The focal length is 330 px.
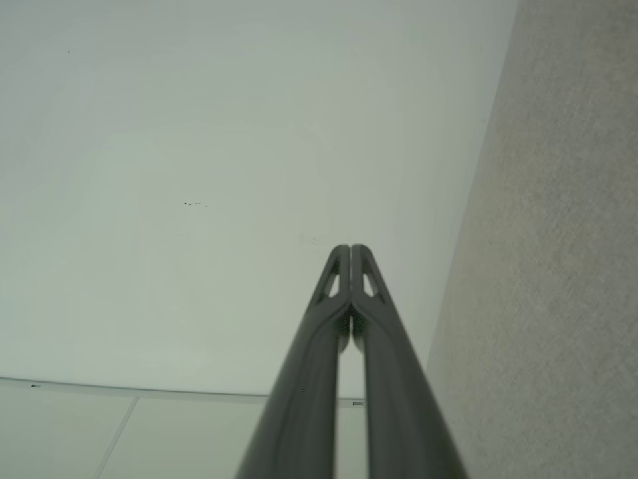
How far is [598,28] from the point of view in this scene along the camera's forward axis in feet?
0.532

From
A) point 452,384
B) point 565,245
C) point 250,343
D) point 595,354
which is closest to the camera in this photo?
point 595,354

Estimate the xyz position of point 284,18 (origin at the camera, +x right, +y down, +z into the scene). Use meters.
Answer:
(-0.053, -0.332, 0.486)

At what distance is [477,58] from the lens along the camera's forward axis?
474 millimetres

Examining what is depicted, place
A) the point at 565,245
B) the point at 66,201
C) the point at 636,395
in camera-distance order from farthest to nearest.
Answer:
the point at 66,201, the point at 565,245, the point at 636,395

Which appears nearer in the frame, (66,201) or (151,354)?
(66,201)

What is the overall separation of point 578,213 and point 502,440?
0.220m

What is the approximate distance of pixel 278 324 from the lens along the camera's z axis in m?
0.905

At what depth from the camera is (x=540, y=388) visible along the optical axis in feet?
0.715

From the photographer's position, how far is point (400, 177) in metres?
0.609

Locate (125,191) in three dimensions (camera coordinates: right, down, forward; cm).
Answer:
(-40.3, -10.0, 71.1)

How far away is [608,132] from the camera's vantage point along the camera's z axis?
156mm

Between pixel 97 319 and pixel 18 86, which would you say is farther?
pixel 97 319

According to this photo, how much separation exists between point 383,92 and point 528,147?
1.117 feet

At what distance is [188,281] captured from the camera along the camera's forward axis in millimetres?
843

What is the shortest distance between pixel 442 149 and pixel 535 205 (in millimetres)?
372

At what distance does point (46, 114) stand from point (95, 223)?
24.2 centimetres

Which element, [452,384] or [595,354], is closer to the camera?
[595,354]

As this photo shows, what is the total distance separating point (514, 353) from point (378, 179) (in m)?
0.422

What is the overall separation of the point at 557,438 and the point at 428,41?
0.512m

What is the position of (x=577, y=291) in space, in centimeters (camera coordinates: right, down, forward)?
(15.5, 3.1, 18.0)

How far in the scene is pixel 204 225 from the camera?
73.9cm

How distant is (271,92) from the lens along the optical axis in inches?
21.76
